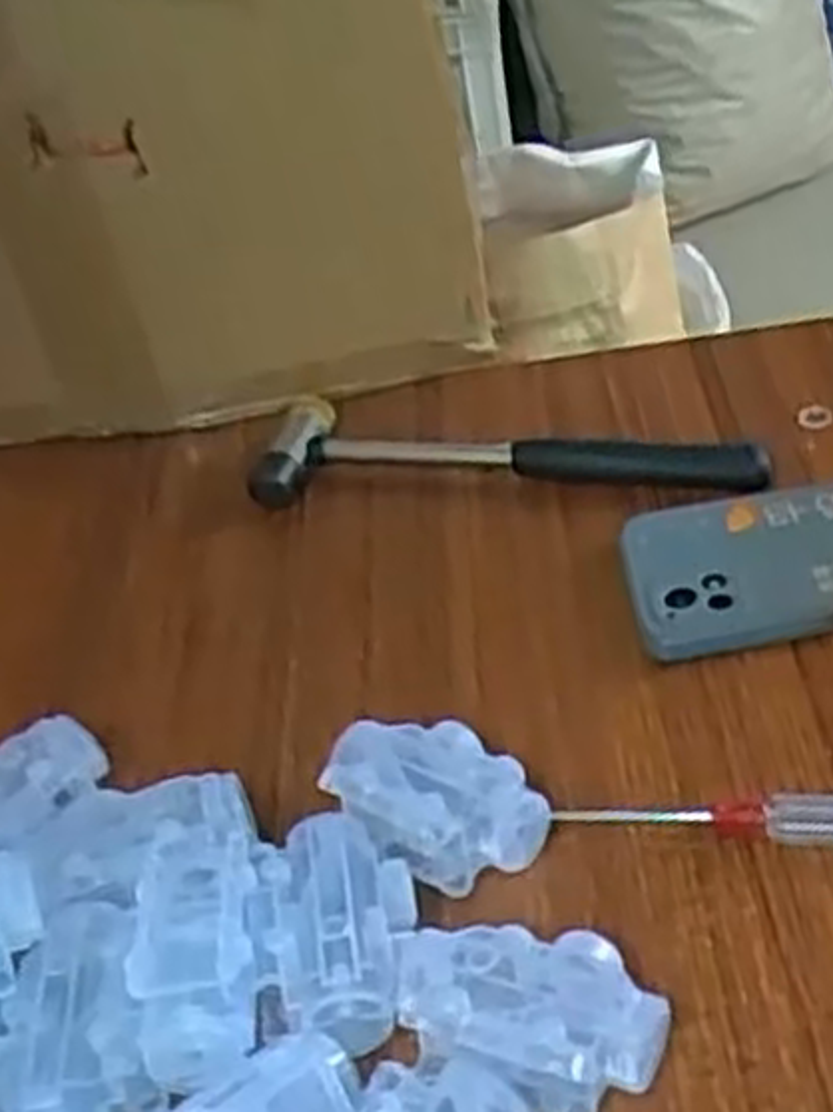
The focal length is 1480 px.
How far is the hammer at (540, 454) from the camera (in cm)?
61.3
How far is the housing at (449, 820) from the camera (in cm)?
45.6
